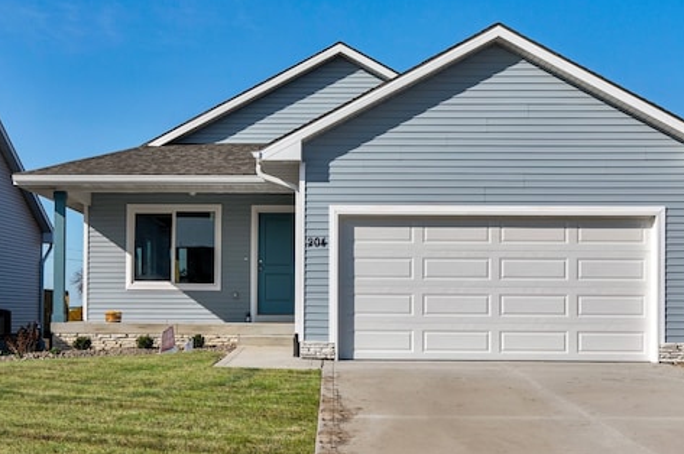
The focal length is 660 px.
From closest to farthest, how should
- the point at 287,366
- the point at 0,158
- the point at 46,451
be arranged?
1. the point at 46,451
2. the point at 287,366
3. the point at 0,158

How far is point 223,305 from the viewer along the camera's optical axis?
13250 mm

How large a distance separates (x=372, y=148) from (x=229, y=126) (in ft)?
19.2

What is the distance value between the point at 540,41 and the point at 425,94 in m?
1.98

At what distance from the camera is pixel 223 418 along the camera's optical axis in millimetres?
6285

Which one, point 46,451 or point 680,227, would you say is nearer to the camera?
point 46,451

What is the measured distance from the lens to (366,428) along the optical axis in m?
6.01

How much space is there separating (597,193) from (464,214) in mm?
2141

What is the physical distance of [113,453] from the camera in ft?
16.6

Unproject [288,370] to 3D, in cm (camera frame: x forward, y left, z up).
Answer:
(910, 75, -201)

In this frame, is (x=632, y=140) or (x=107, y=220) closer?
(x=632, y=140)

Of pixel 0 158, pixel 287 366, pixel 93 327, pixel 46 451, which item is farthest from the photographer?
pixel 0 158

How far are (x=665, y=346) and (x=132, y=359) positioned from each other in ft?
27.9

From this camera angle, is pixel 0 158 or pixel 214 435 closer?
pixel 214 435

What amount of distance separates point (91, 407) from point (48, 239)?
1686 cm

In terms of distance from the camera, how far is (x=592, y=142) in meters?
10.5

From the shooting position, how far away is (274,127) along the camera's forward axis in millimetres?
15379

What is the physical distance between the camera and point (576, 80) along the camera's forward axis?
34.6ft

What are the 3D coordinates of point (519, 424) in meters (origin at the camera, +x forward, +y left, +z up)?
(6.25, -1.72, -1.91)

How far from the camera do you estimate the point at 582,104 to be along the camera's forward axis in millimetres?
10552

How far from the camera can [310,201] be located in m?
10.4

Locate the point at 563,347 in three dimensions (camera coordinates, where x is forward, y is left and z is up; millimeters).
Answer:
(10313, -3506, -1914)

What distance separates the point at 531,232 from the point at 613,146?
1871mm
